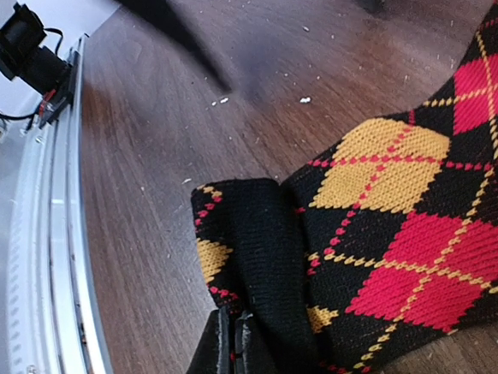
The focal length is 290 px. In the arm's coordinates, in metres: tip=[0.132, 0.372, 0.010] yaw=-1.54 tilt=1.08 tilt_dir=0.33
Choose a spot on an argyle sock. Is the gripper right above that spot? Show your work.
Argyle sock: at (358, 262)
Going straight down, the gripper lands at: (243, 322)
Offset right in the image: about 0.044 m
Offset up in the image: about 0.014 m
Image right, in the arm's axes = (cos(yaw), sin(yaw)) = (cos(-1.54), sin(-1.54)) = (0.031, -1.000)
Image up, in the arm's axes = (-sin(yaw), cos(yaw)) = (1.000, 0.031)
Move = offset right * image right + offset up * image up = 0.044 * (0.031, -1.000) + 0.014 * (1.000, 0.031) = (0.015, -0.044) m
Goal = tip + move = (0.132, 0.372) + (0.015, -0.044) = (0.147, 0.328) m
Distance to move = sqrt(0.015^2 + (-0.044)^2) = 0.046 m
Lined up (within 0.02 m)? 0.046 >= 0.02, so no
